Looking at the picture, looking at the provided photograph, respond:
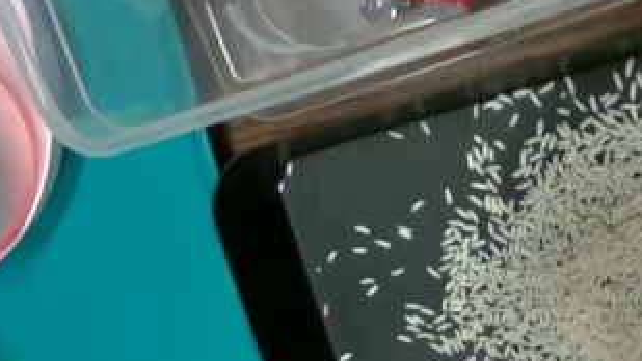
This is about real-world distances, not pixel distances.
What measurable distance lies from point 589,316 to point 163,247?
0.615 feet

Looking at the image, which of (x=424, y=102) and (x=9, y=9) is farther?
(x=424, y=102)

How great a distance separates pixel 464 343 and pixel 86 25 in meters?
0.183

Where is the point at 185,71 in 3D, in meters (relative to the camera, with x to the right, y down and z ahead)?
(-0.054, -0.044, 0.277)

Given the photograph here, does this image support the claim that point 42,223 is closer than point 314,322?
No

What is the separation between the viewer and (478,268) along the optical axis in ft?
0.863

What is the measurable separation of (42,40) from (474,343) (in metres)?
0.191

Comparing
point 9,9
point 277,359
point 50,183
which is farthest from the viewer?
point 50,183

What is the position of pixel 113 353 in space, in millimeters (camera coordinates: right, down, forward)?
(-102, 86, 337)

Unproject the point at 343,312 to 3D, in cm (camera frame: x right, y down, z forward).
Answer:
(1.0, 5.7, 28.8)

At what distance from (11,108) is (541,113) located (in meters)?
0.225

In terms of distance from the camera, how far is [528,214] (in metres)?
0.252

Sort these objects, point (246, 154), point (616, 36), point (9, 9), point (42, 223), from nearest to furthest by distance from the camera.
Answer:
point (9, 9)
point (616, 36)
point (246, 154)
point (42, 223)

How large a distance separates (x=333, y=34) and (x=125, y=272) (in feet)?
0.504

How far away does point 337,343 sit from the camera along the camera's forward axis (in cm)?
29.1

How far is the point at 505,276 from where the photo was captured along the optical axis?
260 mm

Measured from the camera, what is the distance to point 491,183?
0.255 meters

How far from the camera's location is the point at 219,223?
0.258 metres

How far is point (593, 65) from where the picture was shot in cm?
23.4

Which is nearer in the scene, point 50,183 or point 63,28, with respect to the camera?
point 63,28

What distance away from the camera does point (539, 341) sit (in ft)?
0.852

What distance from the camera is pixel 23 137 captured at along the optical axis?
1.002ft

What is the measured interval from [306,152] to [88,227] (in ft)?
0.397
